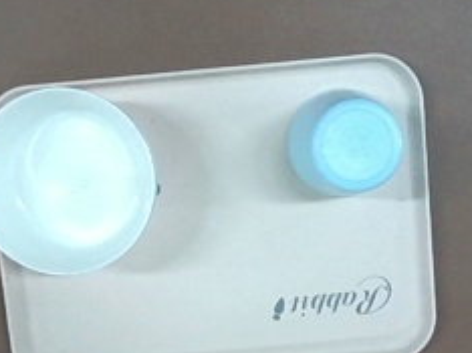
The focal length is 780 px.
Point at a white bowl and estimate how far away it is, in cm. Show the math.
Location: (59, 168)
Edges: (62, 87), (62, 273)
Size in pixels = 273 - 87 = 186 px
Real size ≈ 12.2 cm
Depth = focal length · real size / size in pixels = 780 · 12.2 / 186 = 51.2 cm
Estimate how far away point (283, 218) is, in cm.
56.0
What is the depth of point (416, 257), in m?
0.56
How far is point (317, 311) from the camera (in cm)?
56.9
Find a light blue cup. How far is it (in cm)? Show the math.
Location: (345, 146)
Edges: (346, 91), (346, 194)
Size in pixels = 194 - 91 = 103 px
Real size ≈ 6.1 cm
Depth = focal length · real size / size in pixels = 780 · 6.1 / 103 = 46.2 cm
